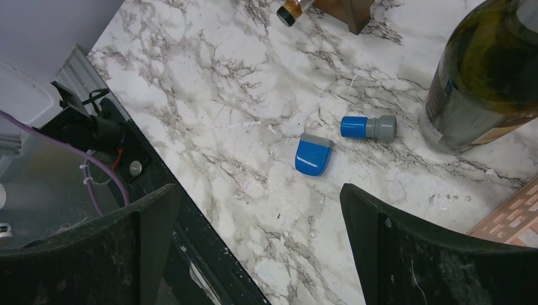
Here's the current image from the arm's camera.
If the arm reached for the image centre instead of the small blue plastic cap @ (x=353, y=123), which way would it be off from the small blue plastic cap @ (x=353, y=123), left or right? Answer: left
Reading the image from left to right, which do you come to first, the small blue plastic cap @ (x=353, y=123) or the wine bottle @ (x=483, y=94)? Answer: the small blue plastic cap
